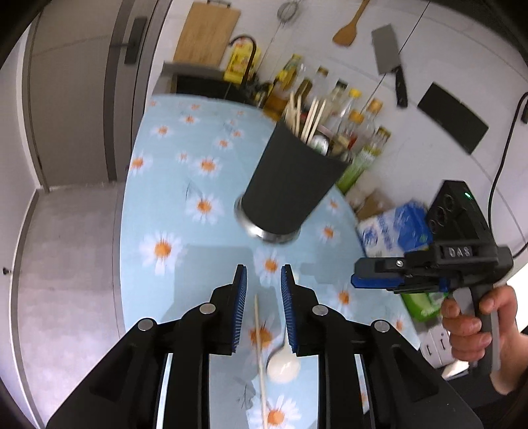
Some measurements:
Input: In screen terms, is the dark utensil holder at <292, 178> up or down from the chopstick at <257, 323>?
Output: up
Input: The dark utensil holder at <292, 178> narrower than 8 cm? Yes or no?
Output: no
